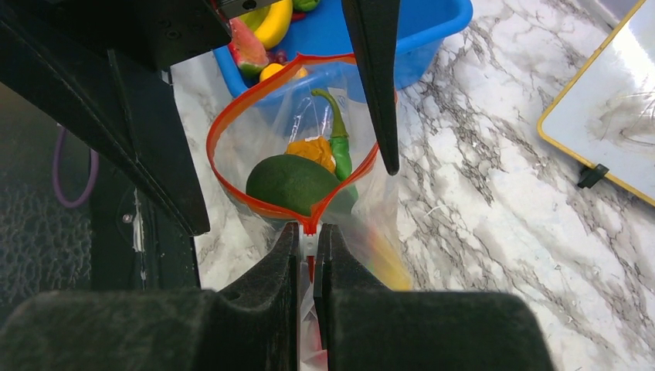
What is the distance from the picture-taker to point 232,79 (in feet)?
1.191

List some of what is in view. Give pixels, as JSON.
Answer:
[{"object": "chilli", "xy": [337, 139]}, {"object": "green avocado", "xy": [293, 182]}]

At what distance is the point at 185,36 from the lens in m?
0.136

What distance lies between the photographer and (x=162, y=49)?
0.138 metres

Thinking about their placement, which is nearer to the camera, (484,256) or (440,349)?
(440,349)

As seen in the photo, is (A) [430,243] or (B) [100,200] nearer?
(A) [430,243]

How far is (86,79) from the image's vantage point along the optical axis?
0.104 m

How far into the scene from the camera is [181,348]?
3.0 centimetres

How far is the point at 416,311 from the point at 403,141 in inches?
17.97

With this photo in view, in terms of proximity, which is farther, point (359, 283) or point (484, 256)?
point (484, 256)

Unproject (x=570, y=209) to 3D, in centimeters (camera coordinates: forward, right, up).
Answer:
(42.5, 30.9, -2.7)

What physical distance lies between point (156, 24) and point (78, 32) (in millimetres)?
26

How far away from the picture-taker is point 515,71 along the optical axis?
0.517 m

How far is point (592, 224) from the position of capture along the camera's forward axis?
1.366 ft

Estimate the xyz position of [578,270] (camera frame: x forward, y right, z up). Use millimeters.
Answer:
(395, 296, -99)

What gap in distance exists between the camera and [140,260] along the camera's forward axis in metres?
0.411

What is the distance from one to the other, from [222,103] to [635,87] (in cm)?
53.3

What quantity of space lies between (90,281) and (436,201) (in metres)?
0.441
